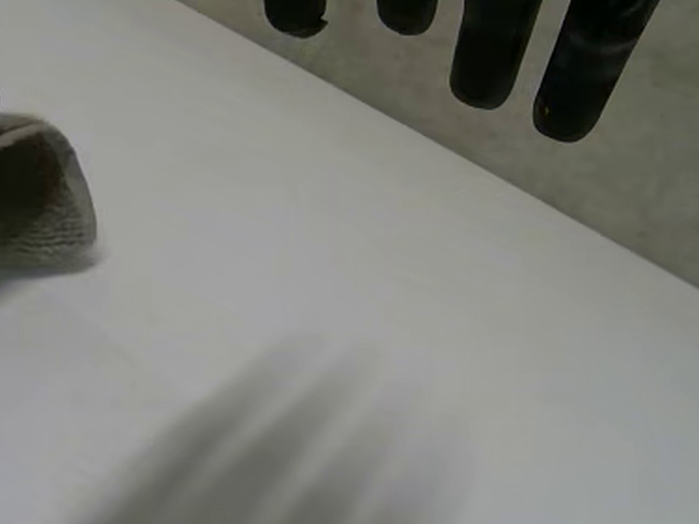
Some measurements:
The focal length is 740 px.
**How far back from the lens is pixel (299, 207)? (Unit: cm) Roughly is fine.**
46 cm

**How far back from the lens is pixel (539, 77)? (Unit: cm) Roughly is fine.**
72 cm

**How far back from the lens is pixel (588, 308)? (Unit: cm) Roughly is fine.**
52 cm

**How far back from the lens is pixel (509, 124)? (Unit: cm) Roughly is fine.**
74 cm

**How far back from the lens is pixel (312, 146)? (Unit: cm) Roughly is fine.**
60 cm

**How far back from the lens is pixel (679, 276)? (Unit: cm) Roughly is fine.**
72 cm

